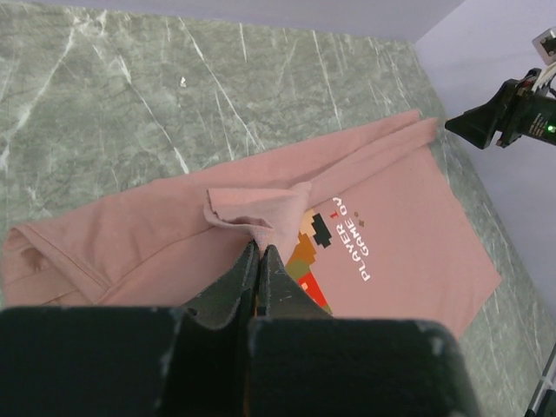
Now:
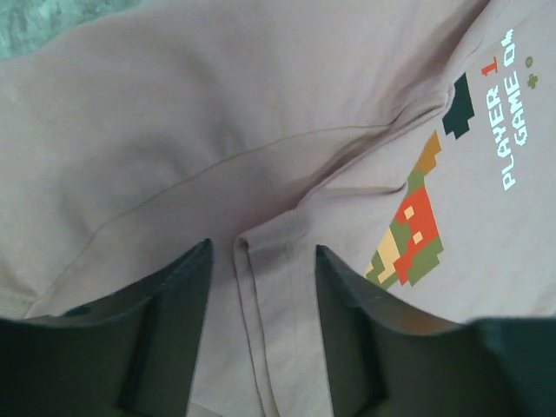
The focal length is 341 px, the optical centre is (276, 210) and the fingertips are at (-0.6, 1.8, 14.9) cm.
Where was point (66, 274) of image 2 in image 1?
[128, 274]
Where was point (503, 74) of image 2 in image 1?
[343, 218]
